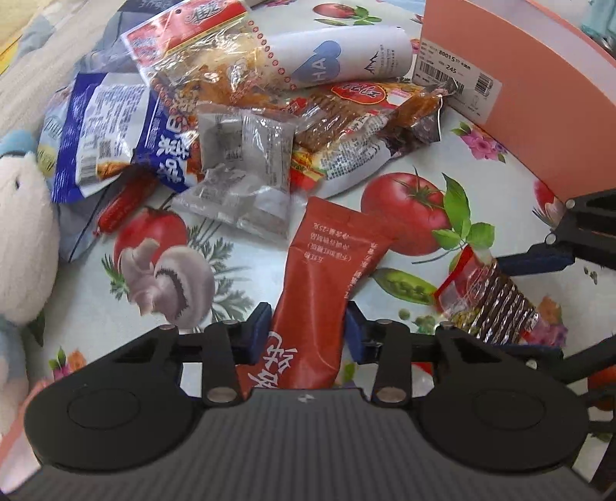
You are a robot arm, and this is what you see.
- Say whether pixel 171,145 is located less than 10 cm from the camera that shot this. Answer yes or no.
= no
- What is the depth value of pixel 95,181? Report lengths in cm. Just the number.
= 16.5
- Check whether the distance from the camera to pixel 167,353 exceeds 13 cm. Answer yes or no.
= no
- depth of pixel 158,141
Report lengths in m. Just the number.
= 0.179
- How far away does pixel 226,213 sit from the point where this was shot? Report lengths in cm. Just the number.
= 17.4
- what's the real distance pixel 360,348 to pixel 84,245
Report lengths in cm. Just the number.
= 21.5
